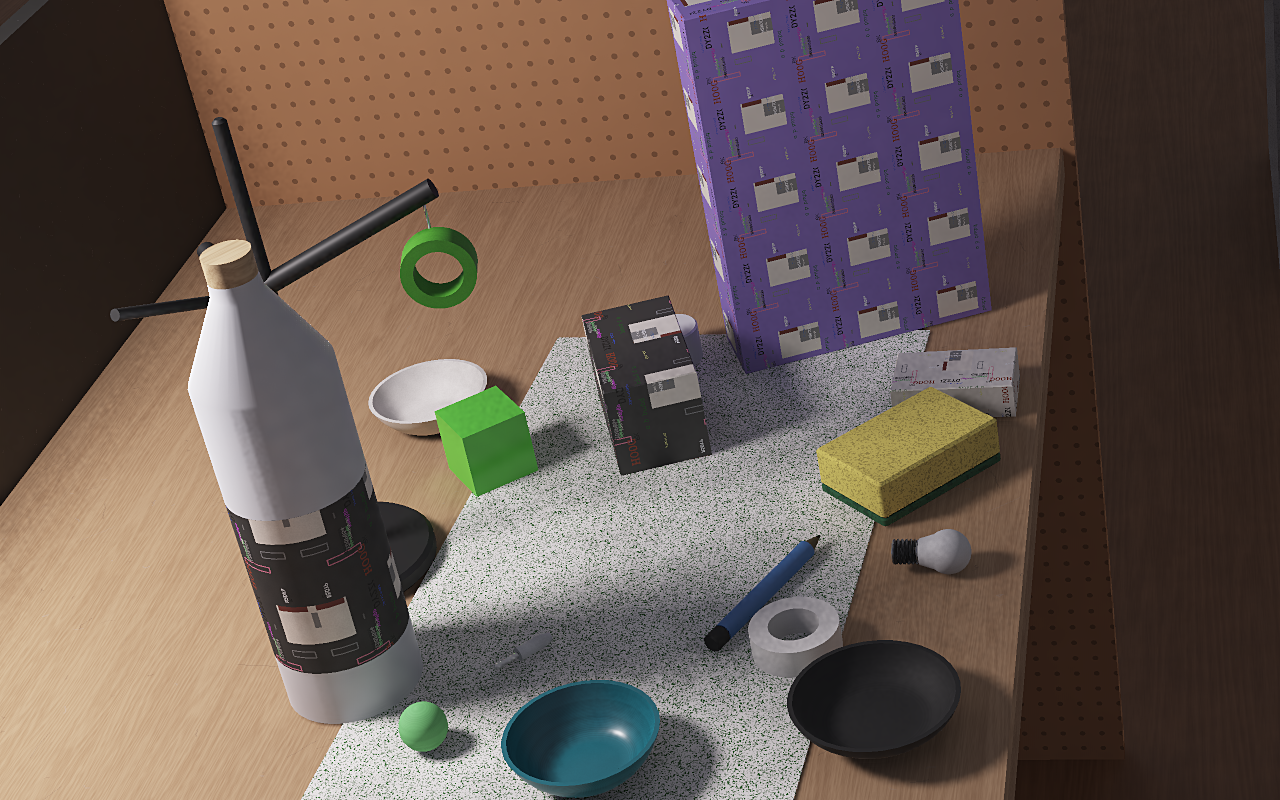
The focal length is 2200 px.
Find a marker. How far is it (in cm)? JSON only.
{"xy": [760, 594], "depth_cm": 139.4}
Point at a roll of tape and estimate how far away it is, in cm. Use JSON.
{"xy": [788, 623], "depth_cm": 136.7}
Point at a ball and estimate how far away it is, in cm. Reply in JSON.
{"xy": [423, 726], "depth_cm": 131.8}
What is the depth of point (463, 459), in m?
1.565
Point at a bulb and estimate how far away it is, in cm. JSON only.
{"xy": [934, 551], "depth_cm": 138.4}
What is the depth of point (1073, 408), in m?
2.025
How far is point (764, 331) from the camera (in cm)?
163.7
